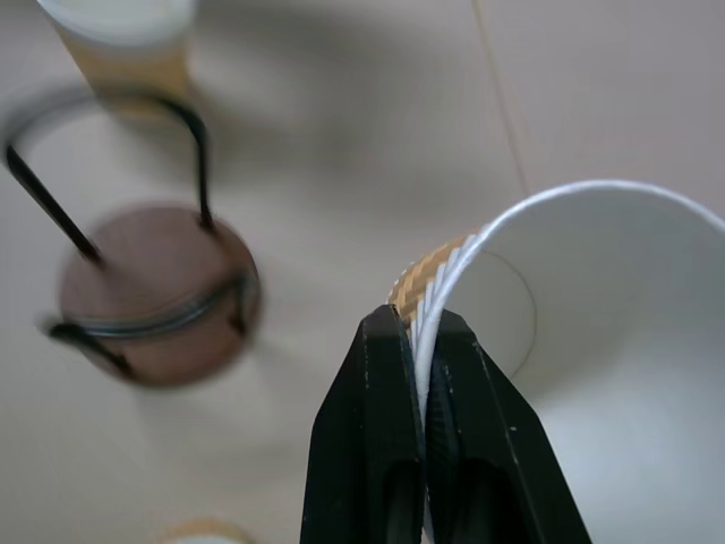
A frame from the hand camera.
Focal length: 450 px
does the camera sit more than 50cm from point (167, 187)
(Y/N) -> N
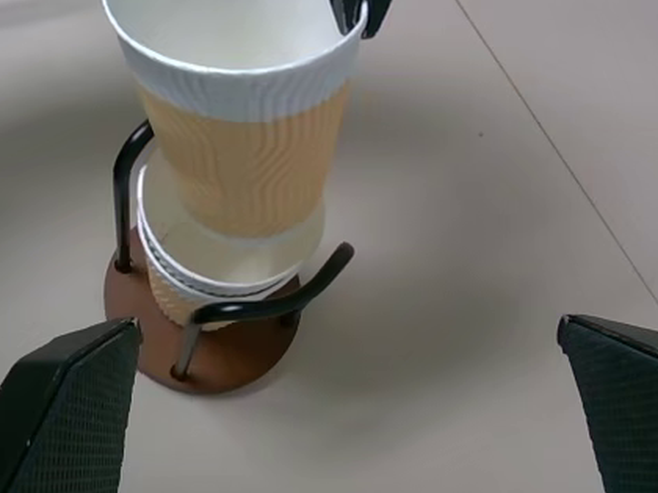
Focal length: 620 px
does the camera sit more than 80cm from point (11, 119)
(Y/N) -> N
